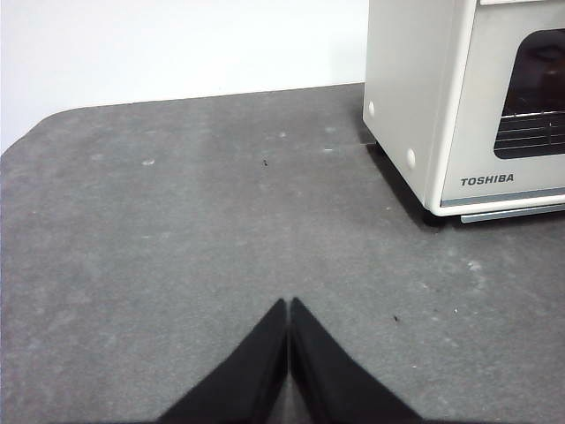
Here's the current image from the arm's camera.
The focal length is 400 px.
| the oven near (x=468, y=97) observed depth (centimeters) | 26.9 |
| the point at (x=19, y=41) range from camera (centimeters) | 61.7 |
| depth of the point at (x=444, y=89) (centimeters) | 27.3 |
